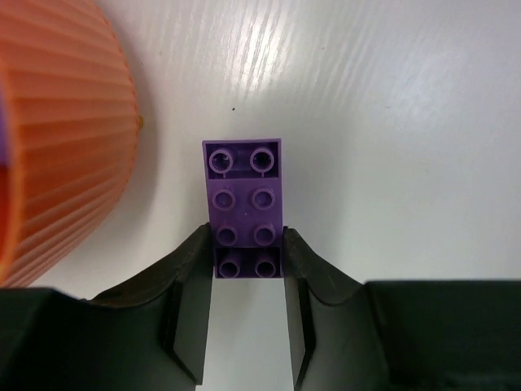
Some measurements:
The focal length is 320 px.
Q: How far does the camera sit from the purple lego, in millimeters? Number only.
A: 134
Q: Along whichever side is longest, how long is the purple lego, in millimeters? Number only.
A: 60
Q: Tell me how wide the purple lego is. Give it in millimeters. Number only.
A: 30
